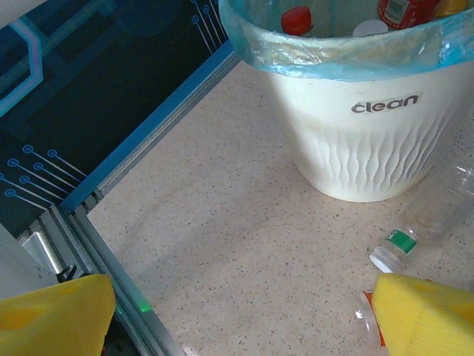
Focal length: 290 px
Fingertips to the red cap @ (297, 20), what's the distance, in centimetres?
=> About 28.8 cm
